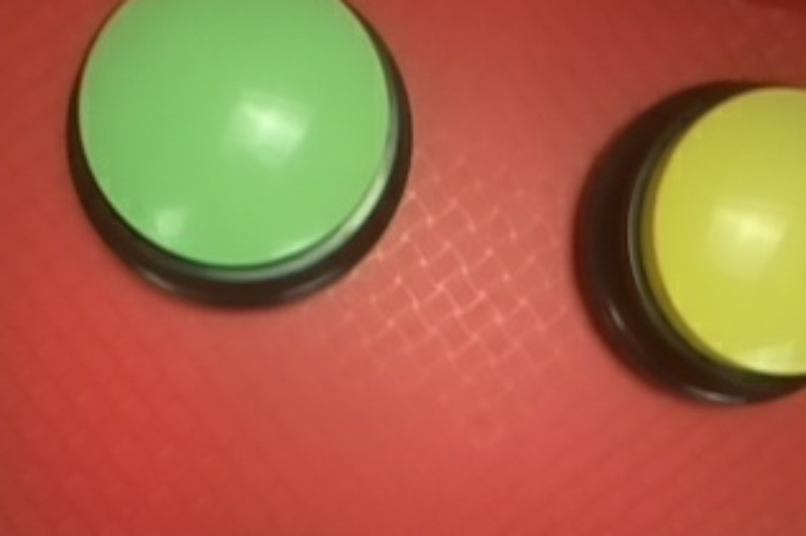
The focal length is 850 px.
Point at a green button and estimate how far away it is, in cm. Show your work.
Pixel: (238, 108)
Edges: (95, 43), (384, 188)
Apparent span = √((384 − 95)² + (188 − 43)²) = 323 px
Real span ≈ 7.3 cm
Distance from the camera = focal length × real span ÷ apparent span = 850 × 7.3 ÷ 323 = 19.2 cm
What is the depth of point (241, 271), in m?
0.197
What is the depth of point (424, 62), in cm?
22.6
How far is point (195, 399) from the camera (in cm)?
22.5
